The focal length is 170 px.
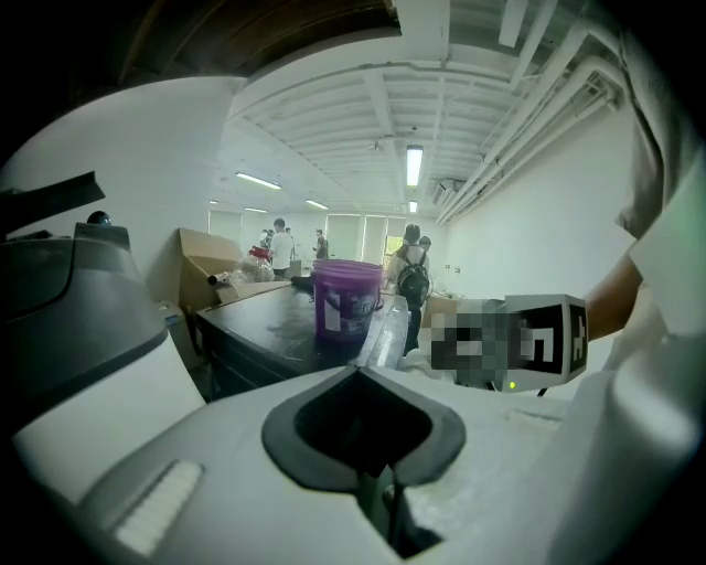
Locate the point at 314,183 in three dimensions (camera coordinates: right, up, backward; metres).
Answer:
(-0.950, 2.459, -3.653)

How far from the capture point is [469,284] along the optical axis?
2.74 meters

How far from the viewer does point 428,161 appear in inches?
81.79

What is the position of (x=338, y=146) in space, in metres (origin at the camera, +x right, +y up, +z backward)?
(-0.239, 2.099, -2.098)

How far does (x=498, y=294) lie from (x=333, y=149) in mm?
3187

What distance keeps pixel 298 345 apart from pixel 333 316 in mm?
95

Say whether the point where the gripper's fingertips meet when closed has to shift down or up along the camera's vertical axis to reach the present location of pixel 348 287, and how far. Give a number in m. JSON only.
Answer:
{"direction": "up", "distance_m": 0.047}

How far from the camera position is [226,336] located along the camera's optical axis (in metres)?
0.31

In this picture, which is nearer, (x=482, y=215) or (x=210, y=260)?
(x=210, y=260)

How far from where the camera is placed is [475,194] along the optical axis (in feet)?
8.13

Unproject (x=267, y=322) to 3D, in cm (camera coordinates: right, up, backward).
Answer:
(-21.7, -9.7, -38.6)

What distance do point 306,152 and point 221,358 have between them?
3.16m

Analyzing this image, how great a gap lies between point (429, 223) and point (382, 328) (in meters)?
4.67

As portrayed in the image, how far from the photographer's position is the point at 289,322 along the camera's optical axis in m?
0.41

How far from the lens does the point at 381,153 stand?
218.1cm

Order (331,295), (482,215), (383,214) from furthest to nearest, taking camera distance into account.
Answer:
(383,214) > (482,215) > (331,295)

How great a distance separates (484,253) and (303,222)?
174.82 inches

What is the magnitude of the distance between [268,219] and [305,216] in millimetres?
1099

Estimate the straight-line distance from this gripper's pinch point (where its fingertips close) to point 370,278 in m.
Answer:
0.22

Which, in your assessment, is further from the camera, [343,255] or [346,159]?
[343,255]

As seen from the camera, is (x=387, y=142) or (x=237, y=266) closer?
(x=237, y=266)

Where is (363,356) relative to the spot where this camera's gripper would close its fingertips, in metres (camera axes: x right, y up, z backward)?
(0.011, -0.088, -0.199)

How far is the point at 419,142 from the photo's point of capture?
1667 mm

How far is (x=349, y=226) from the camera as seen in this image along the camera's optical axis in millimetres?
4477

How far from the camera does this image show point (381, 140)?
5.262 ft

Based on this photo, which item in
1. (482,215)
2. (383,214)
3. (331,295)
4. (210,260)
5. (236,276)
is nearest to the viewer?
(331,295)

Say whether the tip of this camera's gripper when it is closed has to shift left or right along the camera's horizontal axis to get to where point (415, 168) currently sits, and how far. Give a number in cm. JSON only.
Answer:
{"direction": "right", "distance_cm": 82.5}
